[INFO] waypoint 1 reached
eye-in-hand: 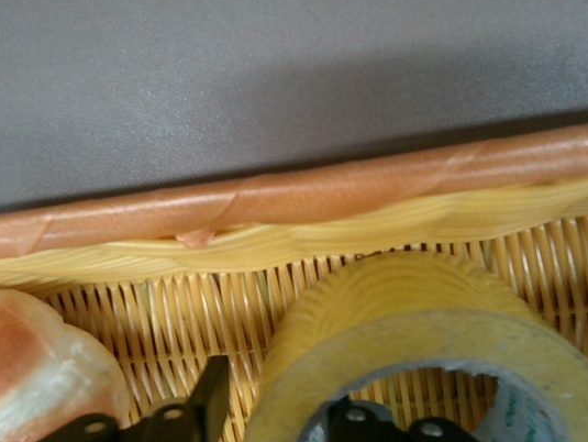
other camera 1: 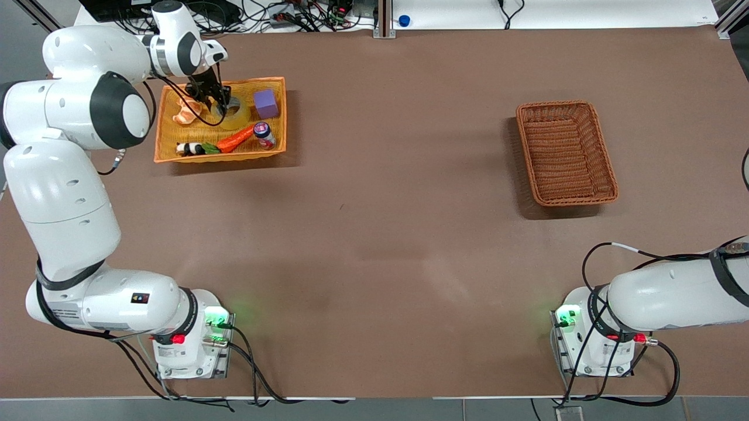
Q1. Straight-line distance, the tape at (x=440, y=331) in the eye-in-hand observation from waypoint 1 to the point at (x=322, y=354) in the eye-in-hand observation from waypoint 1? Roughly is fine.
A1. 3 cm

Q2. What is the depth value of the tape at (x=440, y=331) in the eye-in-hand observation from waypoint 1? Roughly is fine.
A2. 11 cm

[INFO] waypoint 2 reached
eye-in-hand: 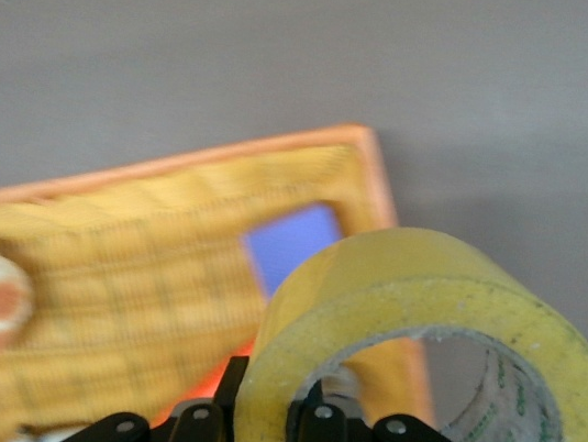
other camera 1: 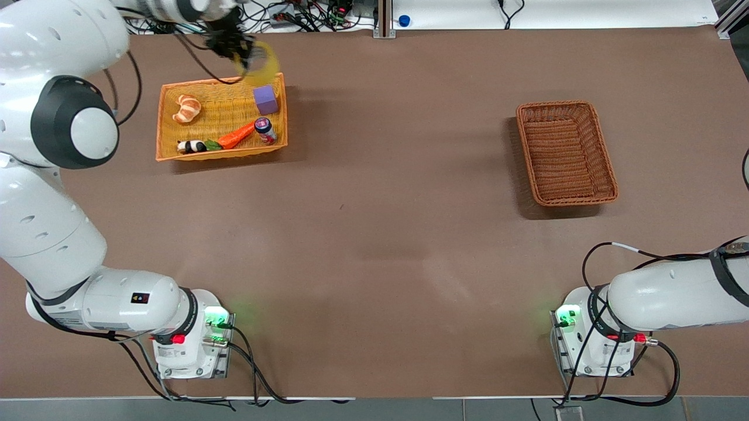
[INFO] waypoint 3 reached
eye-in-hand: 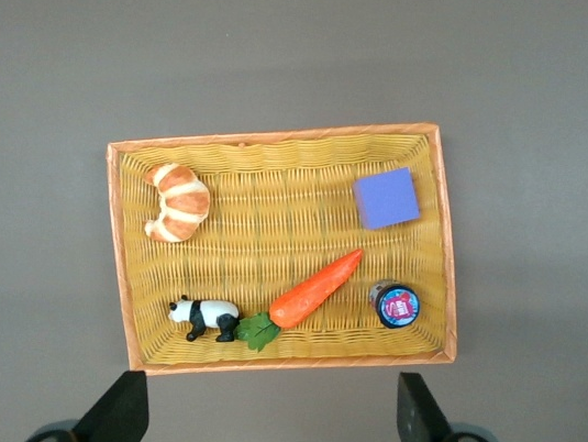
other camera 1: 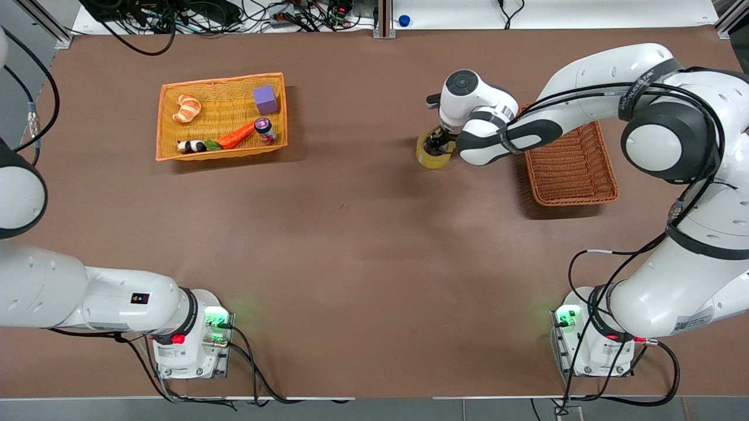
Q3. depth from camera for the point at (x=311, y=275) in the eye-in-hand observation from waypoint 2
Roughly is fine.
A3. 14 cm

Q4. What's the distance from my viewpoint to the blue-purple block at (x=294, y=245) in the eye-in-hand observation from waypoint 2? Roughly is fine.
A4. 30 cm

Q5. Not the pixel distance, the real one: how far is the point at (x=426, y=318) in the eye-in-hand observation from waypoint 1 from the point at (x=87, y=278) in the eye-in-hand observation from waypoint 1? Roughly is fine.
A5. 12 cm

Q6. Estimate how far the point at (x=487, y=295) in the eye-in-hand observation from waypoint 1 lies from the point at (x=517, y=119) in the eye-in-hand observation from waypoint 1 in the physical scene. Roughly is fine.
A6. 7 cm

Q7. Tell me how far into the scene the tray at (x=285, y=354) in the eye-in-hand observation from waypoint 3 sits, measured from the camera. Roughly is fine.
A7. 51 cm

